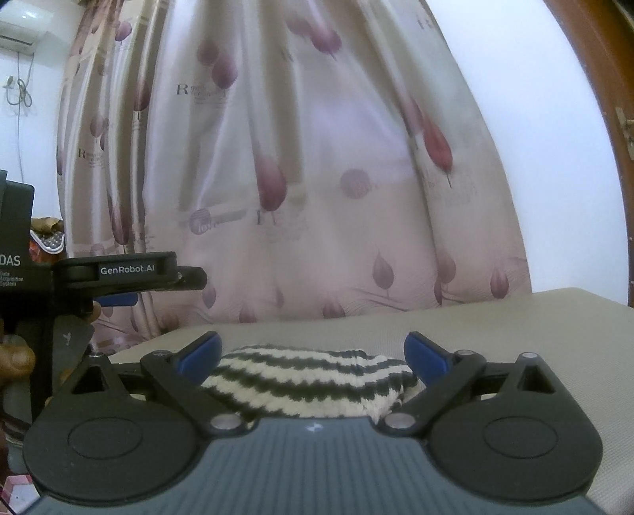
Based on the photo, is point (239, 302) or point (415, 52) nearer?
point (415, 52)

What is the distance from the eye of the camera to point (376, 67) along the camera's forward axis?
63.8cm

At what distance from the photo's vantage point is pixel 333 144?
71.9 centimetres

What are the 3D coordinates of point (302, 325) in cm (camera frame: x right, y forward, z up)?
(-2.5, 74.1, -15.9)

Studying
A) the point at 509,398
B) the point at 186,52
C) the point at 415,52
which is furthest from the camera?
the point at 186,52

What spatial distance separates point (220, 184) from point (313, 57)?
0.473 meters

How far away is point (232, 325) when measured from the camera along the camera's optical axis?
0.844 meters

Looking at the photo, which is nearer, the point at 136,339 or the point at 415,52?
the point at 415,52

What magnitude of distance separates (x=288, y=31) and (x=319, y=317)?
0.869m

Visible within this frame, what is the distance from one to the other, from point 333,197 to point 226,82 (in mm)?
540

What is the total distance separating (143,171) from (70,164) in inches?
21.41

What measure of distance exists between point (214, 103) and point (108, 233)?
24.78 inches

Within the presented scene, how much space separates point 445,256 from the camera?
0.661 metres

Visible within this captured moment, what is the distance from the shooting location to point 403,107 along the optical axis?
2.000ft

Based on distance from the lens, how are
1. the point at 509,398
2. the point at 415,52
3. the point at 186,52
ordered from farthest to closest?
the point at 186,52, the point at 415,52, the point at 509,398

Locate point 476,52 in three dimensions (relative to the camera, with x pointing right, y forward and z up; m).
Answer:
(0.467, 0.583, 0.597)

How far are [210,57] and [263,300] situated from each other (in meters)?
0.838

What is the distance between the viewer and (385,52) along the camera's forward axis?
1.941 feet

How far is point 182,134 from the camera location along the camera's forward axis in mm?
816

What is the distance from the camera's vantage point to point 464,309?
2.040ft

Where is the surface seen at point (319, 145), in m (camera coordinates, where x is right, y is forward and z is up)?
(0.017, 0.722, 0.302)

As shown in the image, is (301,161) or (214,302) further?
(214,302)

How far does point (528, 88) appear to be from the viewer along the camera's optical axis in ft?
1.816
